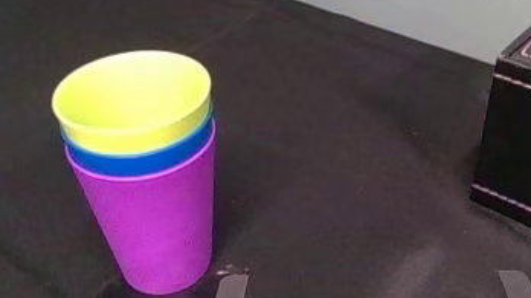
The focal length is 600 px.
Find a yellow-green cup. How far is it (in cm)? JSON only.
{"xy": [131, 103], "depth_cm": 27.4}
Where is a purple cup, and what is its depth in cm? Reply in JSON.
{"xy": [154, 217], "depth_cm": 25.3}
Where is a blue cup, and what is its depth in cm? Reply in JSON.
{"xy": [168, 156], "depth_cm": 23.8}
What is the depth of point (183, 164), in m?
0.24
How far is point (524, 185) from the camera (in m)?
0.32
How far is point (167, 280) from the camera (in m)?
0.28
